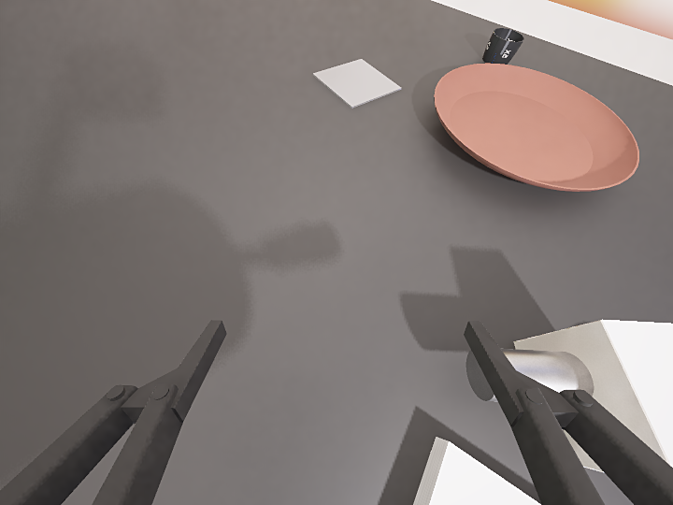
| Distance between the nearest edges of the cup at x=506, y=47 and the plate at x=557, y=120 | 5.0 cm |
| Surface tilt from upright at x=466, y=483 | 90° |
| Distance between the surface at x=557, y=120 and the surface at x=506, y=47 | 14.7 cm |
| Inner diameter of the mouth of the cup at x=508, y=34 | 4.6 cm |
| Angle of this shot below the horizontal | 61° |
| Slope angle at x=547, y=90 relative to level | 35° |
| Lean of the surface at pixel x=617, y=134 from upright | 46° |
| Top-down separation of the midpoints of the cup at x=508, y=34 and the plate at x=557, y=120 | 19.4 cm |
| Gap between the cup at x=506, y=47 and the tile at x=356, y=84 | 18.2 cm |
